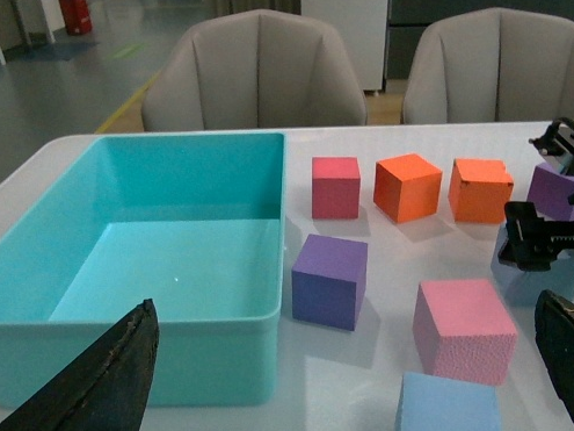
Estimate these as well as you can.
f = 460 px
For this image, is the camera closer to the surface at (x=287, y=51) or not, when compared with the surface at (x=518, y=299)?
no

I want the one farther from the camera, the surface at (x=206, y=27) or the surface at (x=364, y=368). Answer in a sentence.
The surface at (x=206, y=27), it's more distant.

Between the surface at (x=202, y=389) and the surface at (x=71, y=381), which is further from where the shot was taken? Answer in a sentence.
The surface at (x=202, y=389) is further.

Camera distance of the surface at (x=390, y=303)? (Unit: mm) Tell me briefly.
About 457 millimetres from the camera.

